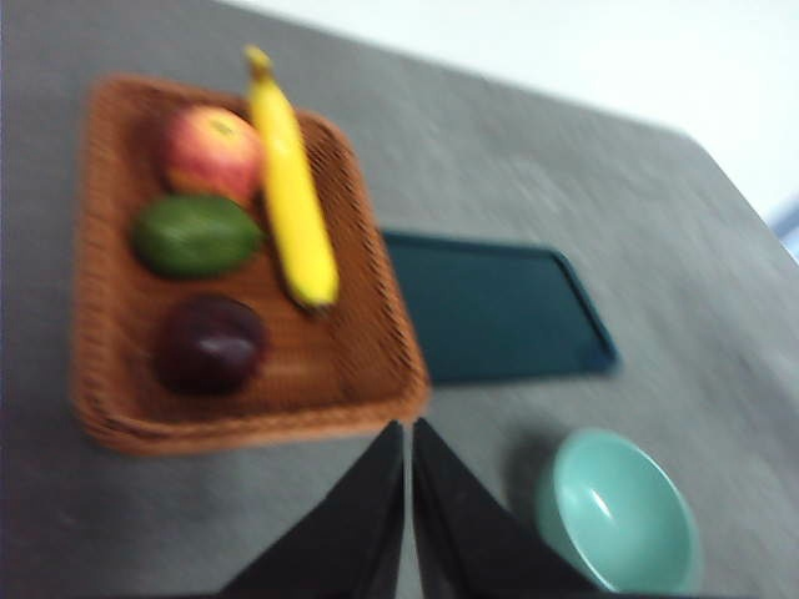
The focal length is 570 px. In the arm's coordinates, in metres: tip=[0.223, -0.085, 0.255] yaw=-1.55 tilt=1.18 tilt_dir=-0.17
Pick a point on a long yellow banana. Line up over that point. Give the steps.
Long yellow banana: at (290, 189)
Spot straight below the gripper: below the picture
Error right in the picture ≈ -0.027 m
Error up in the picture ≈ 0.294 m
Picture right, in the arm's axes = (cos(yaw), sin(yaw)) = (cos(-1.55), sin(-1.55)) = (0.021, -1.000)
Picture up, in the arm's axes = (-sin(yaw), cos(yaw)) = (1.000, 0.021)
Move = error right * picture right + error up * picture up = -0.027 * (0.021, -1.000) + 0.294 * (1.000, 0.021) = (0.293, 0.033) m
New position = tip + move = (0.223, -0.085) + (0.293, 0.033) = (0.516, -0.052) m
Distance to move = sqrt(0.293^2 + 0.033^2) = 0.295 m
Lined up before moving (within 0.02 m)? 0.295 >= 0.02, so no
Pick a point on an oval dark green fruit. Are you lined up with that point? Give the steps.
Oval dark green fruit: at (195, 236)
Spot straight below the gripper: below the picture
Error right in the picture ≈ -0.076 m
Error up in the picture ≈ 0.216 m
Picture right, in the arm's axes = (cos(yaw), sin(yaw)) = (cos(-1.55), sin(-1.55)) = (0.021, -1.000)
Picture up, in the arm's axes = (-sin(yaw), cos(yaw)) = (1.000, 0.021)
Move = error right * picture right + error up * picture up = -0.076 * (0.021, -1.000) + 0.216 * (1.000, 0.021) = (0.214, 0.081) m
New position = tip + move = (0.223, -0.085) + (0.214, 0.081) = (0.437, -0.004) m
Distance to move = sqrt(0.214^2 + 0.081^2) = 0.229 m
Lined up (within 0.02 m)? 0.229 >= 0.02, so no
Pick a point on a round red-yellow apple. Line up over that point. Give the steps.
Round red-yellow apple: at (209, 147)
Spot straight below the gripper: below the picture
Error right in the picture ≈ -0.086 m
Error up in the picture ≈ 0.281 m
Picture right, in the arm's axes = (cos(yaw), sin(yaw)) = (cos(-1.55), sin(-1.55)) = (0.021, -1.000)
Picture up, in the arm's axes = (-sin(yaw), cos(yaw)) = (1.000, 0.021)
Move = error right * picture right + error up * picture up = -0.086 * (0.021, -1.000) + 0.281 * (1.000, 0.021) = (0.279, 0.092) m
New position = tip + move = (0.223, -0.085) + (0.279, 0.092) = (0.502, 0.007) m
Distance to move = sqrt(0.279^2 + 0.092^2) = 0.294 m
Lined up before moving (within 0.02 m)? 0.294 >= 0.02, so no
